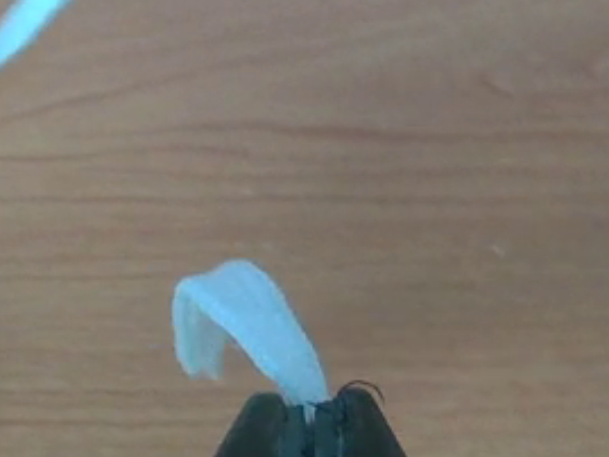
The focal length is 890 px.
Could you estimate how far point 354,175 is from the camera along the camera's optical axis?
0.236m

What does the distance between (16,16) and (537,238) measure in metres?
0.169

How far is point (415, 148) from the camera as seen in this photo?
0.772 ft

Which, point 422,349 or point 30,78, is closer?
point 422,349

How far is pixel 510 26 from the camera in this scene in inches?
9.37

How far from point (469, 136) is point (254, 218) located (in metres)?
0.061

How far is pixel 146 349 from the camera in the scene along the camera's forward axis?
236 millimetres

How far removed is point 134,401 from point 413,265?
7.9cm

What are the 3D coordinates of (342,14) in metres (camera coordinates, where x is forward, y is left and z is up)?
(0.248, -0.011, 0.061)

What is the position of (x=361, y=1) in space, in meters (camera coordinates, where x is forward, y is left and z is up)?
(0.248, -0.016, 0.065)

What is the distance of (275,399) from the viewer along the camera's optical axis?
0.298ft

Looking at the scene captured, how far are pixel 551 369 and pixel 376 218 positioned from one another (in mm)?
56

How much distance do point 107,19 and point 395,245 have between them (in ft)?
0.366

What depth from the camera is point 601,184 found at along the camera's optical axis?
0.224 m

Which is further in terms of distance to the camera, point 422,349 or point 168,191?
point 168,191

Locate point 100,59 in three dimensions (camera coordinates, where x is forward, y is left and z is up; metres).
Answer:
(0.260, 0.061, 0.050)

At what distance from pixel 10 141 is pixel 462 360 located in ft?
0.468

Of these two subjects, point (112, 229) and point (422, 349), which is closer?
point (422, 349)

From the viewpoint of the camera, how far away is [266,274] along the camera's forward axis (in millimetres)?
231

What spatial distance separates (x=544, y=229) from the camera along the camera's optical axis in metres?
0.224

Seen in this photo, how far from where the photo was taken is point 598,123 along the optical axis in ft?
0.746
